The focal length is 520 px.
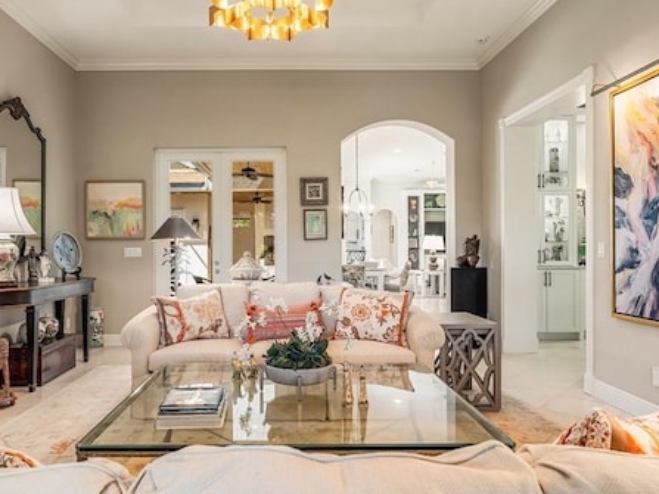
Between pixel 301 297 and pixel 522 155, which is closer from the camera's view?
pixel 301 297

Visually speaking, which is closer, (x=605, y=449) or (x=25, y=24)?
(x=605, y=449)

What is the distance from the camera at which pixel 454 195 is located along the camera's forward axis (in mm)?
6032

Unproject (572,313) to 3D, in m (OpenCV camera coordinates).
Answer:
(2.71, 0.74, 6.15)

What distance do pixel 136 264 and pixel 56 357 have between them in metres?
1.63

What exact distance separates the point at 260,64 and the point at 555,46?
293cm

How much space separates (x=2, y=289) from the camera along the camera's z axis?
11.8ft

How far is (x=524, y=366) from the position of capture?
495cm

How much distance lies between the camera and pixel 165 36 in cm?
494

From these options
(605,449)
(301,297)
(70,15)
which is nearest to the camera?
(605,449)

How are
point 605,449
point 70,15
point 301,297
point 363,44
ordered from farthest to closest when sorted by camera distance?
point 363,44, point 70,15, point 301,297, point 605,449

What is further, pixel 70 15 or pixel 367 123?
pixel 367 123

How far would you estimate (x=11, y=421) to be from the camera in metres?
3.18

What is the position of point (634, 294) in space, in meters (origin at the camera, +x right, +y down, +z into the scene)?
(1.91, 0.30, 3.48)

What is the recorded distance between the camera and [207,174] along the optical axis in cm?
588

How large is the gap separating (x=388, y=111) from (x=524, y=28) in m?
1.57

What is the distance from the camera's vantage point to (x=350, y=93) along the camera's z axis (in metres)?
5.90

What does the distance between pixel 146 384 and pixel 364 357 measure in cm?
139

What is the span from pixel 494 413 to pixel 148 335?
2.31 m

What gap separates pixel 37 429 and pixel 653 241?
3.87 m

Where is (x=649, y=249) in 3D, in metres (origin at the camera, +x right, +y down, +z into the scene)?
(1.91, 0.02, 3.32)

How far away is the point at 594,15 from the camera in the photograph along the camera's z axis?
3887 mm

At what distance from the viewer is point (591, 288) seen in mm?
3990
